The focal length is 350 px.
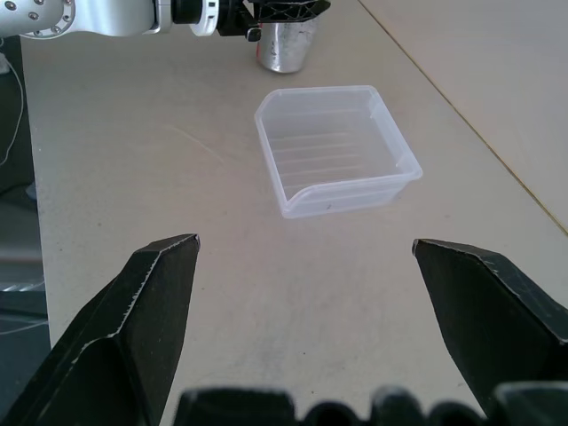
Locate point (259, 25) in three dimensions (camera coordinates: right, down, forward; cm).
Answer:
(-2.1, -18.2, 33.5)

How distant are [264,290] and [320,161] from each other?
0.434ft

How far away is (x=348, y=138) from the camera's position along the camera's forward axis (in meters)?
0.34

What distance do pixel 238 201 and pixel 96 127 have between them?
14.2cm

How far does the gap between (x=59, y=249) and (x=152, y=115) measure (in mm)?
141

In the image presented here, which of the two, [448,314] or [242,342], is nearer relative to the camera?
[448,314]

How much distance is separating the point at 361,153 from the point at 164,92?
0.641 feet

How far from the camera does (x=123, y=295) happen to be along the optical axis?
65 millimetres

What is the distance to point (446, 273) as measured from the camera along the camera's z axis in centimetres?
8.7

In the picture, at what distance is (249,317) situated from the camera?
0.24 metres

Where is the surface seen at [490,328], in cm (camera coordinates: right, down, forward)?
(4.3, 2.4, 7.1)

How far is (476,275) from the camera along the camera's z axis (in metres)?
0.07

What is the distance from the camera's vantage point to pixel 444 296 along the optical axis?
3.51 inches

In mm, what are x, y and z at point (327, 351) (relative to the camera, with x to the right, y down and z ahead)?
(30, 91, 231)

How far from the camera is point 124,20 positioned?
246mm

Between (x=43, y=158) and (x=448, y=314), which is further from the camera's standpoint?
(x=43, y=158)

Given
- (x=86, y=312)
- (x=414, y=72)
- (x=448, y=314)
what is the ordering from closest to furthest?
(x=86, y=312) < (x=448, y=314) < (x=414, y=72)

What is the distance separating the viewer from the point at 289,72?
0.37 meters

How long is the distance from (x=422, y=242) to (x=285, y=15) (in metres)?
0.28

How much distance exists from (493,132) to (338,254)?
24.7 cm

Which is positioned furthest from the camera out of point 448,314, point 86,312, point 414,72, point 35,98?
point 414,72

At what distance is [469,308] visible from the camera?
0.256 feet
